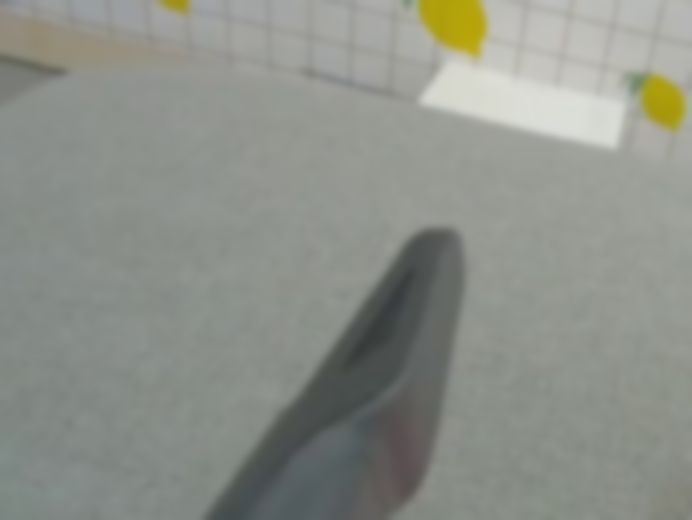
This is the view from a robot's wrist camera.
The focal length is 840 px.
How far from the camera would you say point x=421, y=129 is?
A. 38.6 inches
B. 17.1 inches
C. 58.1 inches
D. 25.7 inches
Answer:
B. 17.1 inches
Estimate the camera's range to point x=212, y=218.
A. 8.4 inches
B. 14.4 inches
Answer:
B. 14.4 inches
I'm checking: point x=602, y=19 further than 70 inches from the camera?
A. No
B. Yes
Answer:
A. No
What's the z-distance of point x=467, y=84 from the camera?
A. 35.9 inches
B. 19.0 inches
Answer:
A. 35.9 inches
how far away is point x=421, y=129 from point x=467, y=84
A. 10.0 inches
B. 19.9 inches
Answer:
B. 19.9 inches
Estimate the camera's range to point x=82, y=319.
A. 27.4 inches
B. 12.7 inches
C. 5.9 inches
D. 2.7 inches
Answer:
B. 12.7 inches
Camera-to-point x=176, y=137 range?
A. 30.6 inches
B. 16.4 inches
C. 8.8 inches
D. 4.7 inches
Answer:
B. 16.4 inches
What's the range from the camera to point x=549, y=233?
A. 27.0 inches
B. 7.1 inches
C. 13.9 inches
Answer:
C. 13.9 inches
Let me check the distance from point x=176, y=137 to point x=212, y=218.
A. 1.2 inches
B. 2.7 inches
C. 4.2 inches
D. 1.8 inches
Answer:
B. 2.7 inches
